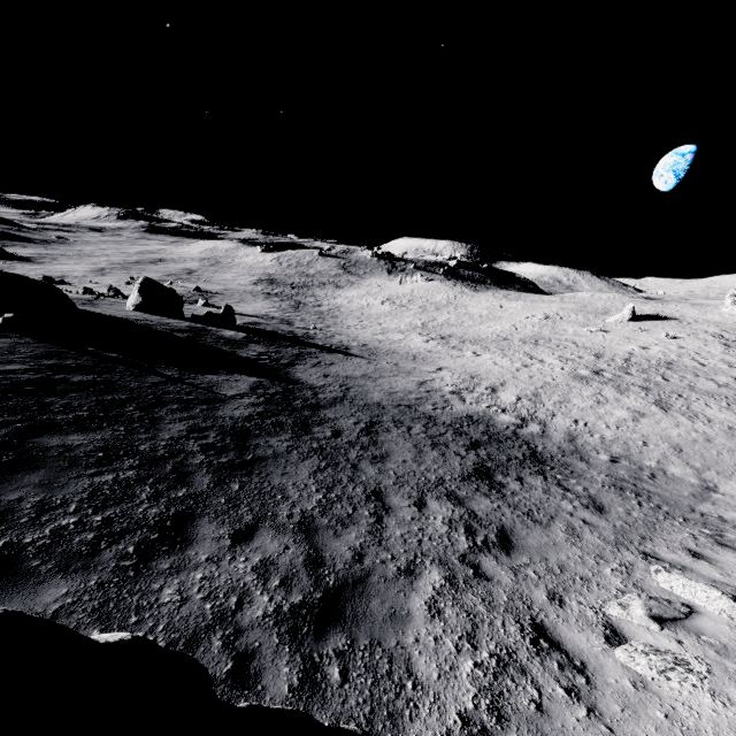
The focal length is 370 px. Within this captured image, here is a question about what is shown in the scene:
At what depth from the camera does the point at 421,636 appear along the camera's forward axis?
4.97m

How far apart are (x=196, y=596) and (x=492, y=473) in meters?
8.93

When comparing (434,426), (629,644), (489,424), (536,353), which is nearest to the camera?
(629,644)

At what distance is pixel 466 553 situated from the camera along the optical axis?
698cm

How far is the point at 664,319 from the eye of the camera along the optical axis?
45062mm

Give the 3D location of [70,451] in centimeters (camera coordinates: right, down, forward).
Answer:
(-565, 159, 700)

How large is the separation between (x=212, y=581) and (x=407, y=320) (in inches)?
2073

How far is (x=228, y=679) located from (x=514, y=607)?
13.9ft

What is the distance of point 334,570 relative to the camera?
5828mm

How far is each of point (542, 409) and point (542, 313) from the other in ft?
126

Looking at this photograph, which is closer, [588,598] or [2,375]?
[588,598]

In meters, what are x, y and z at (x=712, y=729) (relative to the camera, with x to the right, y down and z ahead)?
(3.78, 3.97, 4.04)

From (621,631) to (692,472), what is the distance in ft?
36.8

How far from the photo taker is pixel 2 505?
5.28 m

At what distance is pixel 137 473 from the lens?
694 cm

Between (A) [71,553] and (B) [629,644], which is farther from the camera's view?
(B) [629,644]

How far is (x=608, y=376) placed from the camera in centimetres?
2489

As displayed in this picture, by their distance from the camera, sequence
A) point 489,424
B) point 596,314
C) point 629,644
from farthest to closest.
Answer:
1. point 596,314
2. point 489,424
3. point 629,644

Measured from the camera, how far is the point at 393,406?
16094 millimetres

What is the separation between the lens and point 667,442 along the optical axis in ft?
50.8

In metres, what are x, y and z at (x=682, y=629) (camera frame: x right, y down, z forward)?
(4.61, 3.84, 5.40)

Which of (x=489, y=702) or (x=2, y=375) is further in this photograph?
(x=2, y=375)

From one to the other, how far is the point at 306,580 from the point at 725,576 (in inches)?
306
